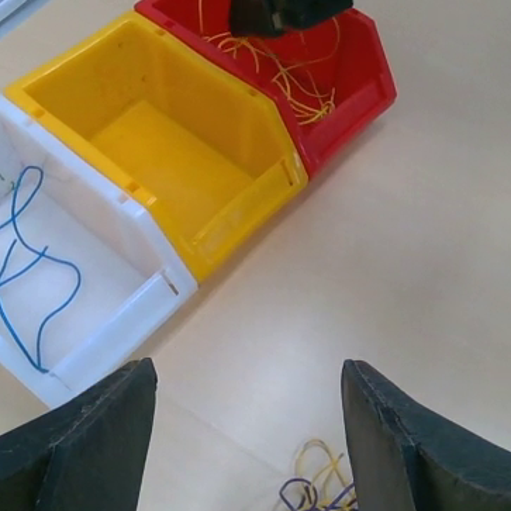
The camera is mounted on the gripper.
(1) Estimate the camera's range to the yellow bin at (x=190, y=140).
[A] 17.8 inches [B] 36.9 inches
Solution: A
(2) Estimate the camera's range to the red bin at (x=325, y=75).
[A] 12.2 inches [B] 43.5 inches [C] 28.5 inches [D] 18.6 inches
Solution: D
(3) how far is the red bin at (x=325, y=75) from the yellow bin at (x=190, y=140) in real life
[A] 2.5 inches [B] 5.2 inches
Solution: B
